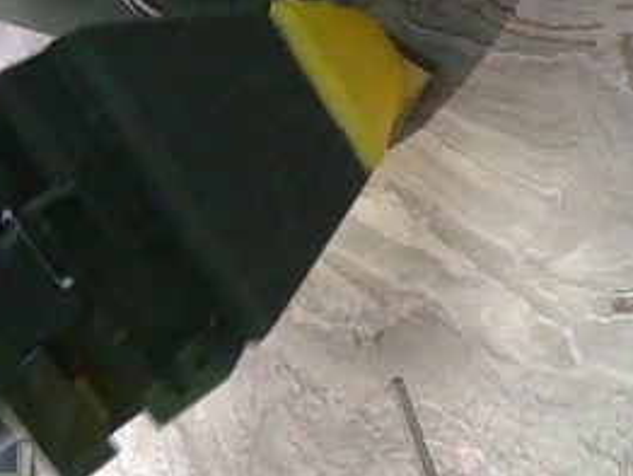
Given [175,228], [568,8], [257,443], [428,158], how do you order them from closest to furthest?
[175,228]
[568,8]
[428,158]
[257,443]

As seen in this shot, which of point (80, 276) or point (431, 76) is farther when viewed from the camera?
point (431, 76)

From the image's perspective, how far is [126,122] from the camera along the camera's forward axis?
15.6 centimetres

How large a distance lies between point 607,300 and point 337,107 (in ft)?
0.196

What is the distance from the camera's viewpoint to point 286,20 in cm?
16.6

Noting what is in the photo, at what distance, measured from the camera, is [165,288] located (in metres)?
0.167

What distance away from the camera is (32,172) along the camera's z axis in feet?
0.552

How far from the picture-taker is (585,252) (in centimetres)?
17.0

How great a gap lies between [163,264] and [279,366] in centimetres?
8.7

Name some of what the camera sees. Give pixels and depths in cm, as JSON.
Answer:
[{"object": "key", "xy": [416, 448], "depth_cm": 20.1}]

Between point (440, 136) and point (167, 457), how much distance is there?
13.6 centimetres

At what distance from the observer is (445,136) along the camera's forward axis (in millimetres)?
206

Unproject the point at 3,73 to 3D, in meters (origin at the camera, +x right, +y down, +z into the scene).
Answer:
(-0.048, -0.026, 0.156)

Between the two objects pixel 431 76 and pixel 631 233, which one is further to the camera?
pixel 431 76

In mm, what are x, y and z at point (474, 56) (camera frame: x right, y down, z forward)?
(35, -40, 202)

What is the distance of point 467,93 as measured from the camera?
7.99 inches

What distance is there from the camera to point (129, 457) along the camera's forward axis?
306 mm

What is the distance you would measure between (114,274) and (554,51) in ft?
0.306
